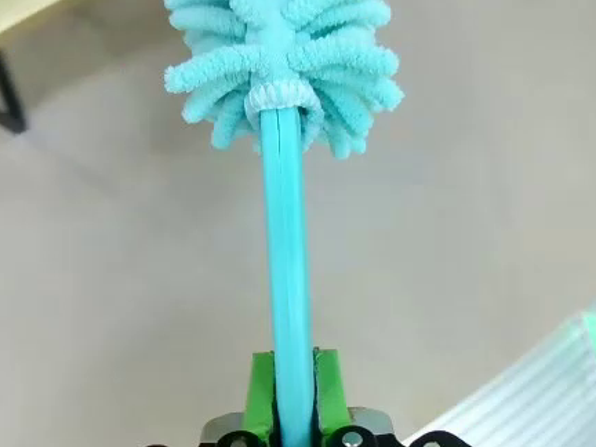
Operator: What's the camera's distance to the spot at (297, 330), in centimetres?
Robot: Roughly 12.0 centimetres.
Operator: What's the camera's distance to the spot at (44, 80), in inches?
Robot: Roughly 14.0 inches.
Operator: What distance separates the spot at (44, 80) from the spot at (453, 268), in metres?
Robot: Roughly 0.385 metres.
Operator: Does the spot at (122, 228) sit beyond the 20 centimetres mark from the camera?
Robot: Yes.
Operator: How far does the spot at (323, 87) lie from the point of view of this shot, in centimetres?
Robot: Roughly 12.4 centimetres.
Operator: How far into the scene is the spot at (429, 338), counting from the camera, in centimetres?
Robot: Roughly 43.2 centimetres.
